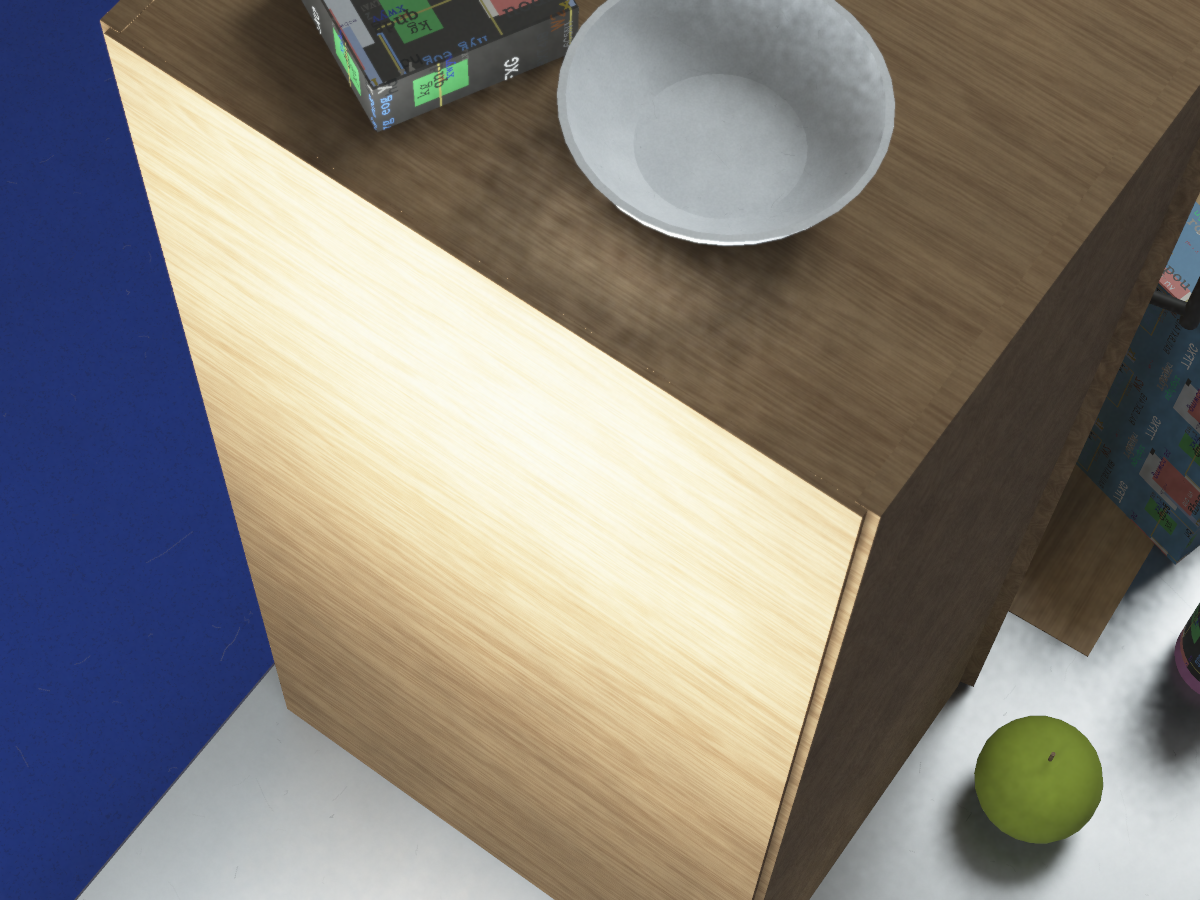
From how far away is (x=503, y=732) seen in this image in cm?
121.2

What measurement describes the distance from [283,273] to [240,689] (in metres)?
1.263

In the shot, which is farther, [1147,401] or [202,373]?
[1147,401]

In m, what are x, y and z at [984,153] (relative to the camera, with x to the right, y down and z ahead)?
(0.138, -0.106, 0.834)

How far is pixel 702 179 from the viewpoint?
2.695 feet

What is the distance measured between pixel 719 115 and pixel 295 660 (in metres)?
0.623

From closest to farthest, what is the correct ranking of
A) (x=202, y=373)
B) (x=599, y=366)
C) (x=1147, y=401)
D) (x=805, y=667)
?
(x=599, y=366)
(x=805, y=667)
(x=202, y=373)
(x=1147, y=401)

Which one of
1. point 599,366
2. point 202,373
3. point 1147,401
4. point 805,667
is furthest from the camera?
point 1147,401

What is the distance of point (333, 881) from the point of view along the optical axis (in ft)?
4.654

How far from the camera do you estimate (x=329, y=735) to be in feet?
4.763

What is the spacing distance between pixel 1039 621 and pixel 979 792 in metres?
0.144

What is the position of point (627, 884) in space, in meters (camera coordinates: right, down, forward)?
(0.015, 0.240, 1.287)

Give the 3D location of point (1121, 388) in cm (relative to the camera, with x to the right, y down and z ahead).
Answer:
(32.5, -3.8, 145.2)

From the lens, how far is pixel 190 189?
91.1cm

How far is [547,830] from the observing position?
1304mm

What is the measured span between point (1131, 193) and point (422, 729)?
593 millimetres

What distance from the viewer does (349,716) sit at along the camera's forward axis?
4.543 feet

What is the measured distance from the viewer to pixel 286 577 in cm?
124.2

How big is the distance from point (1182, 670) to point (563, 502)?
0.698 metres

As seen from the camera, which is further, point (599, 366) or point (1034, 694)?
point (1034, 694)

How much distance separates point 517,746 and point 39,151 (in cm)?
137.1

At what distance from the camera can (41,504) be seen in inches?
87.02

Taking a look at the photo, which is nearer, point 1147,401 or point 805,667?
point 805,667
